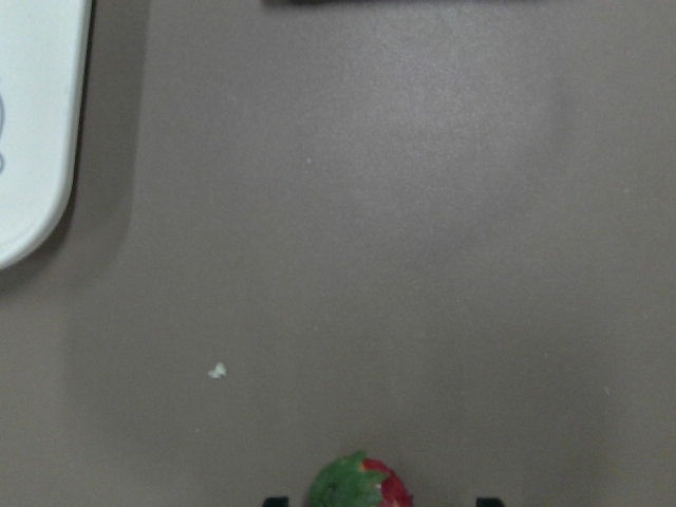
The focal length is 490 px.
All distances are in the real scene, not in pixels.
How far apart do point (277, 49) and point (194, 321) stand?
10.4 centimetres

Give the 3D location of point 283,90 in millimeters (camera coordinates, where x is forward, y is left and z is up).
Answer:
(180, 21, 60)

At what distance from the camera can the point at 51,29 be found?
0.594ft

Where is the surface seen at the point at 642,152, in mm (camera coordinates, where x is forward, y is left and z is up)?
(178, -111, 36)

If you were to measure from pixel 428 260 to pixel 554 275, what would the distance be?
0.044 meters

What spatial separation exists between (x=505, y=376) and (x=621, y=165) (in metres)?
0.088

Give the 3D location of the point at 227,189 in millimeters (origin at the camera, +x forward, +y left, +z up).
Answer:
(175, 40, 22)

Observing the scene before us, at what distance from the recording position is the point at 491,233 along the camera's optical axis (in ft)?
0.569

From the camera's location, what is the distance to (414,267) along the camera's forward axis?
0.563 ft

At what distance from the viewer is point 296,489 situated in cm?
16.2

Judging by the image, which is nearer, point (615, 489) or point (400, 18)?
point (615, 489)

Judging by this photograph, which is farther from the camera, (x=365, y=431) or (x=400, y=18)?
(x=400, y=18)

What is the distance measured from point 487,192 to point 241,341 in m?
0.102

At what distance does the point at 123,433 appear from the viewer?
164mm

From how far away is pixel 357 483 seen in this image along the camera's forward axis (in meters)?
0.141

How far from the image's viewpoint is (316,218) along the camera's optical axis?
174 mm

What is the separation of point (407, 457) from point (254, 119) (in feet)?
0.426

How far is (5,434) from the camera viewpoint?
0.537ft

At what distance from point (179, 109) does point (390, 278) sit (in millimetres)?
99

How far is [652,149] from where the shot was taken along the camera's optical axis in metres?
0.178
